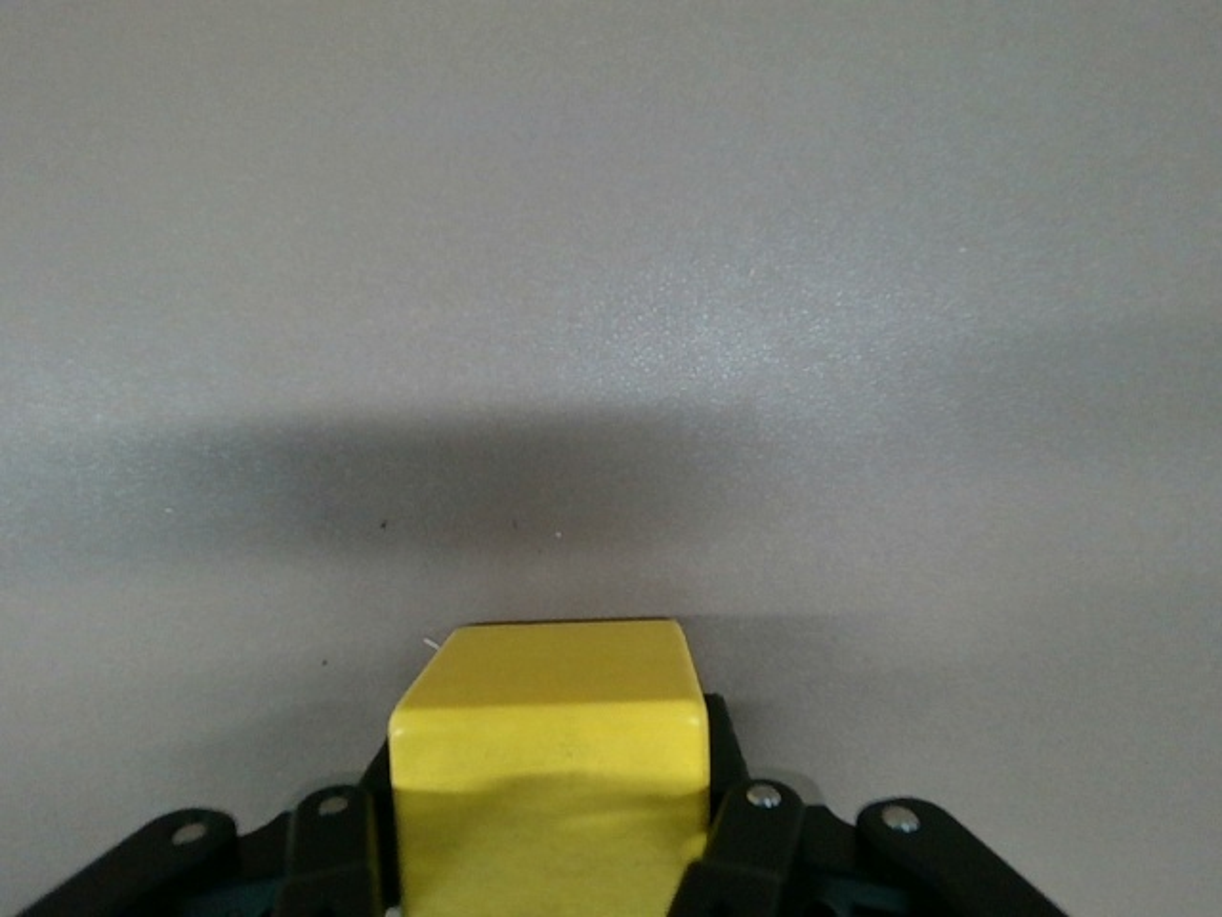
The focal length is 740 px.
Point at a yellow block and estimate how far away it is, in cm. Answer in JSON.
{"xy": [548, 744], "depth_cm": 11.6}
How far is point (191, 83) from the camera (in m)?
0.15
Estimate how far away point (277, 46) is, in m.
0.15
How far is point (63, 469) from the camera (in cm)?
15.4
